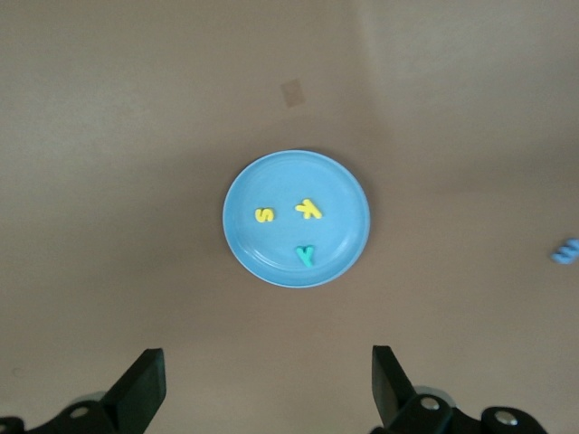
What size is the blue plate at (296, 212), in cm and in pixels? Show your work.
Physical size ≈ 19.7 cm
Edge pixels: (223, 218), (369, 218)
Apparent size = 369 - 223 = 146 px
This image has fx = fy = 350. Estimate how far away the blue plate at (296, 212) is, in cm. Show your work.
Depth = focal length * physical size / apparent size = 350 * 19.7 / 146 = 47.2 cm
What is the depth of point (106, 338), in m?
0.586
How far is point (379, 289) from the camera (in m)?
0.527
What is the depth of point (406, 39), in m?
0.413
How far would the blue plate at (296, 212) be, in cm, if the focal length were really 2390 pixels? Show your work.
Depth = focal length * physical size / apparent size = 2390 * 19.7 / 146 = 322.5 cm
